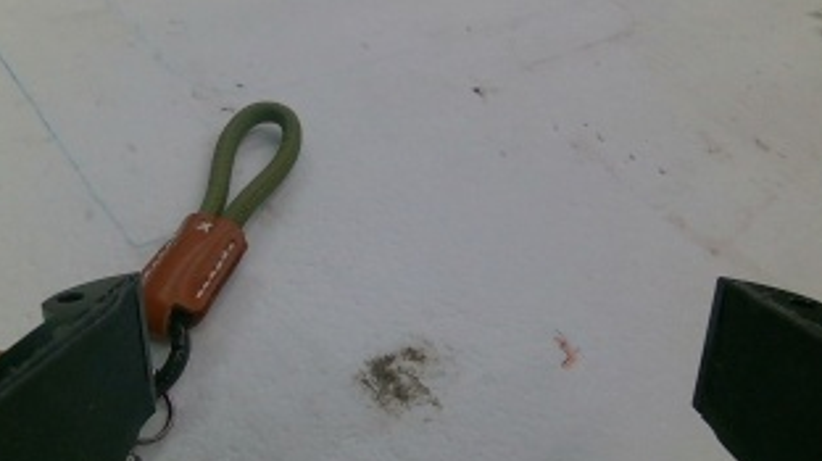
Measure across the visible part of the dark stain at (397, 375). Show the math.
Physical size ≈ 1.7 cm
Opposite edges: (393, 351), (403, 408)
Size in the image = √((403 - 393)² + (408 - 351)²) = 58 px
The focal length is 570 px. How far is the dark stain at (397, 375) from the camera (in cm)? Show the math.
Distance = focal length × physical size / size in the image = 570 × 1.7 / 58 = 16.7 cm
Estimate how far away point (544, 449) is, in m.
0.158
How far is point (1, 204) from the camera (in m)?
0.178
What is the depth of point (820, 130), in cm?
30.4
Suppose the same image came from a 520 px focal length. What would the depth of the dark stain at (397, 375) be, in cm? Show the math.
Distance = focal length × physical size / size in the image = 520 × 1.7 / 58 = 15.2 cm
